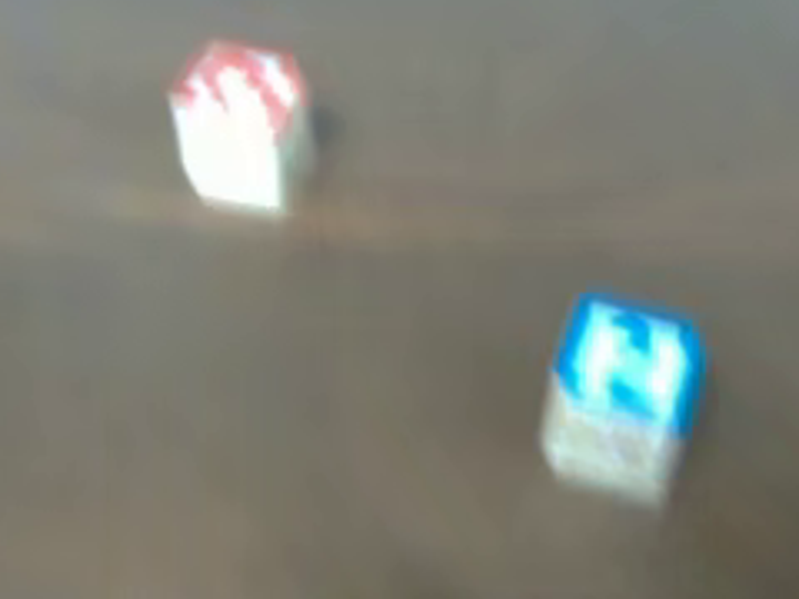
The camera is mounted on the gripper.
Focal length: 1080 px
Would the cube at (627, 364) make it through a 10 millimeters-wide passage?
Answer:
no
